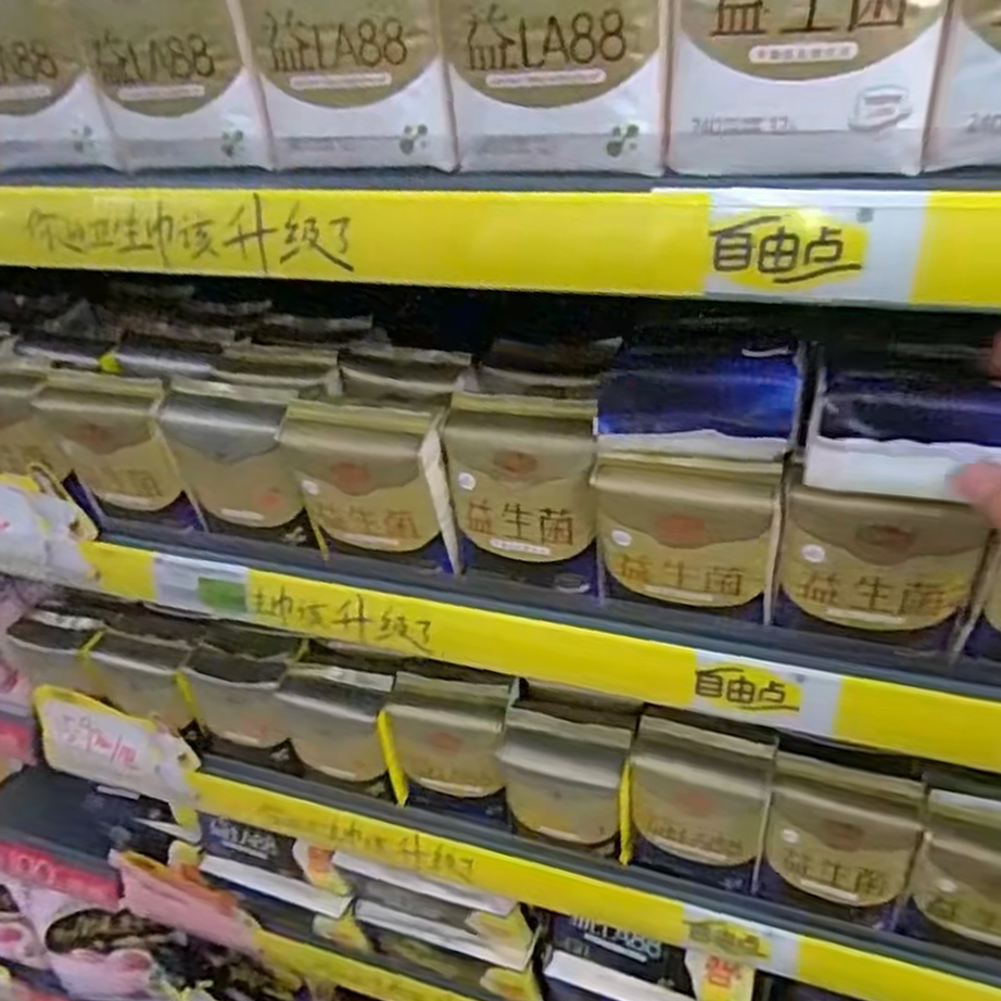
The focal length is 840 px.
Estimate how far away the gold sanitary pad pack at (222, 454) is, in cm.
51.3
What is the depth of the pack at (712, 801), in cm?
58.7
